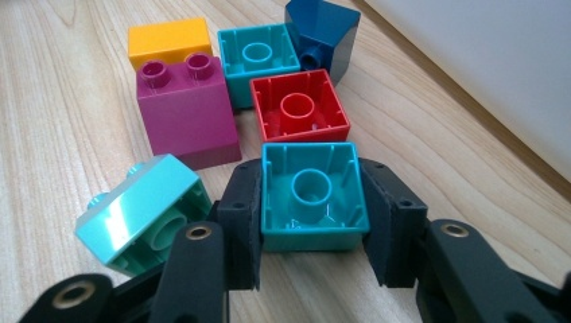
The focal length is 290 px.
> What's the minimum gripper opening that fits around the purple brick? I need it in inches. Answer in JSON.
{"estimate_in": 1.2}
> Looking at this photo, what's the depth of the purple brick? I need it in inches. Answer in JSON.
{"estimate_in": 4.1}
